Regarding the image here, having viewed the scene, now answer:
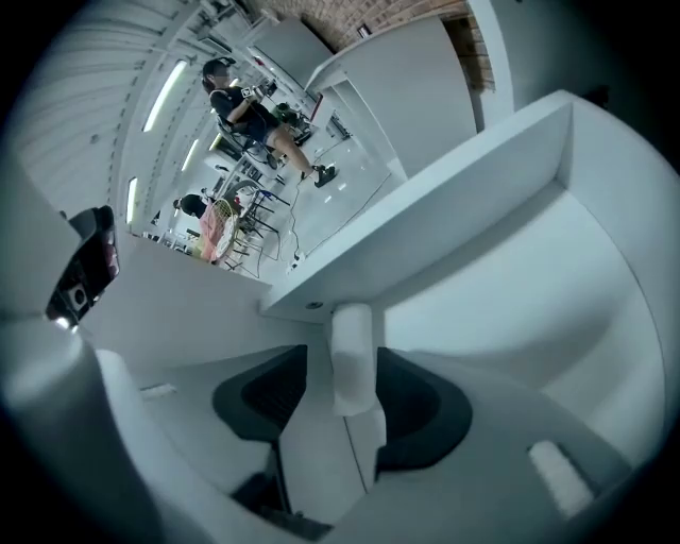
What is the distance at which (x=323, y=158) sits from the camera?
69.93 inches

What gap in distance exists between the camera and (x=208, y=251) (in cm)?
221.4

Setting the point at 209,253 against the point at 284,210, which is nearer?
the point at 284,210

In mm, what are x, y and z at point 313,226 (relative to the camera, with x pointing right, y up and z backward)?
(-228, 351, -1312)

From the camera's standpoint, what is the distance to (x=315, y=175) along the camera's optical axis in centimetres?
145.1

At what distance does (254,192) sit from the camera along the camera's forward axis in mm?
1539

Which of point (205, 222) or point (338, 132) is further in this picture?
point (205, 222)

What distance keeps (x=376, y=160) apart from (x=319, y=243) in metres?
0.823

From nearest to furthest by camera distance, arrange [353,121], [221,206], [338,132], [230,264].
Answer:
[353,121]
[221,206]
[338,132]
[230,264]

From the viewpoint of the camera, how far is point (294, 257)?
4.213ft

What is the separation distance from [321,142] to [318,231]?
1866 millimetres

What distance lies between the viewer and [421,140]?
53.3cm

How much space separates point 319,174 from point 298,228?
589 mm

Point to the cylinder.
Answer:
(353, 350)

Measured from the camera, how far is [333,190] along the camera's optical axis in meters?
1.345

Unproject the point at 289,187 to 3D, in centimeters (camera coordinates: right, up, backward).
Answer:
(-72.8, 114.7, -206.2)

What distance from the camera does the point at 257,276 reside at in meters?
1.683

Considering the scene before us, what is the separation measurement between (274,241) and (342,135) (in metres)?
1.569

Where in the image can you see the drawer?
[510,254]
